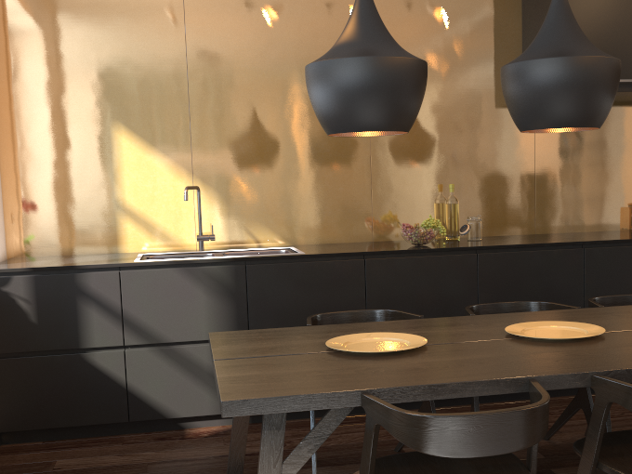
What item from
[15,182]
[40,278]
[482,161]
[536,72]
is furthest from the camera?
[482,161]

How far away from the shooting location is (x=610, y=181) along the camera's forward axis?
209 inches

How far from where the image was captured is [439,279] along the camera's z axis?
4.42 m

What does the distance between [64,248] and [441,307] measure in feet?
7.13

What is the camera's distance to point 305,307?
4.31 m

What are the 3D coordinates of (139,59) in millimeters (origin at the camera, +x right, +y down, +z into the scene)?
(-1004, -1014, 4796)

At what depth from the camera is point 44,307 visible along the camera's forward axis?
13.5 ft

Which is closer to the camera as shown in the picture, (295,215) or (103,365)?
(103,365)

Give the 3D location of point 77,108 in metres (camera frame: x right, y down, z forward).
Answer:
(-1.35, -0.73, 4.76)

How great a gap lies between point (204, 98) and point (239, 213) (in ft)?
2.27

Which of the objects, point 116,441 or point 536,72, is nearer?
point 536,72

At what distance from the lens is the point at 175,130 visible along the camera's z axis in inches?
191

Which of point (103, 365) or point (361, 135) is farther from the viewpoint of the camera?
point (103, 365)

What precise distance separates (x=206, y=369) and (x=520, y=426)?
2.47 metres

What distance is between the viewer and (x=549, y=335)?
115 inches

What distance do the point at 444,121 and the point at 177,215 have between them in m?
1.73

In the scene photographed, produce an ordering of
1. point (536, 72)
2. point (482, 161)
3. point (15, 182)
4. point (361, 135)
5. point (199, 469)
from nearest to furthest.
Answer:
point (536, 72) → point (361, 135) → point (199, 469) → point (15, 182) → point (482, 161)

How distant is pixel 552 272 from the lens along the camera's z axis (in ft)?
14.8

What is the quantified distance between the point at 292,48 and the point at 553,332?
2.64m

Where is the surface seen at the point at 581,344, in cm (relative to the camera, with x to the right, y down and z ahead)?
(90, 36, 275)

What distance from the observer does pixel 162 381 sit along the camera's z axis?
4.22 meters

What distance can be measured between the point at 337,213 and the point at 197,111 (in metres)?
1.02

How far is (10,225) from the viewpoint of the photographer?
473 cm
